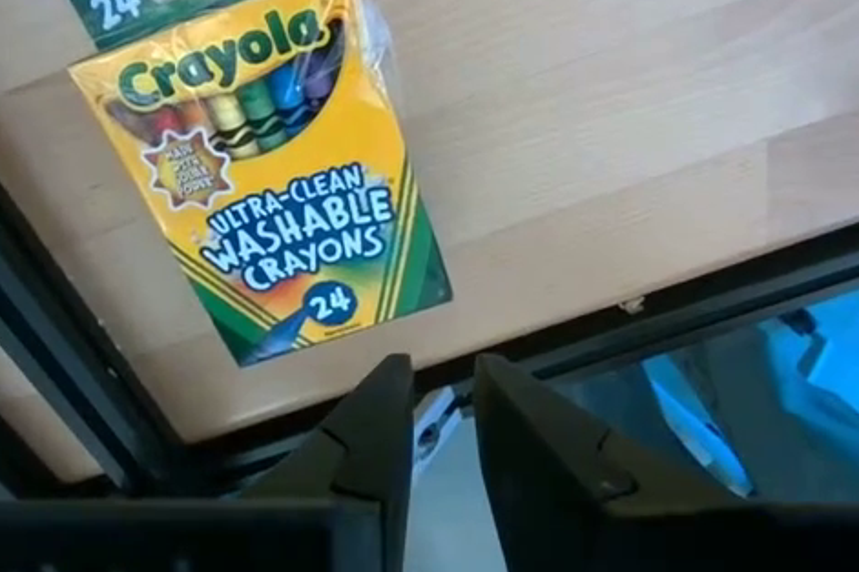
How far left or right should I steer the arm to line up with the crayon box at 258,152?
Maybe 4.1 cm to the left.
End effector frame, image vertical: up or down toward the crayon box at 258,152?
Up, toward the crayon box at 258,152.
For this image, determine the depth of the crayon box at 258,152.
The crayon box at 258,152 sits about 15.1 cm away.
